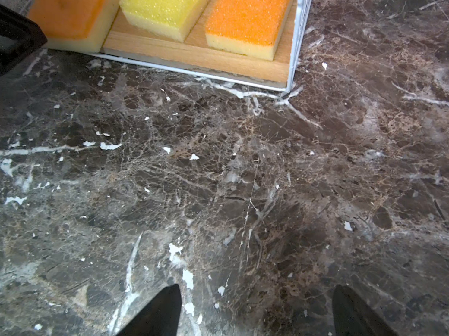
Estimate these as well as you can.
(1) Which way should the wrist camera pan, left or right, to bring the marble to the middle of the image?
Solution: right
(2) Could the gripper sweep through the whole right half of the photo and hit the marble?
Solution: yes
(3) If you cropped rows off the top of the photo one at a time, which of the low yellow sponge at (x=167, y=15) or the marble would disappear first?
Solution: the low yellow sponge
(4) Would sliding the orange sponge at (x=244, y=28) a little leftward in the image bring it nearer to the low yellow sponge at (x=167, y=15)?
Solution: yes
(5) If a strip of tape covers one side edge of the picture far enough to hide the low yellow sponge at (x=167, y=15) but not the orange sponge at (x=244, y=28), which edge is it on: left or right?
Solution: left
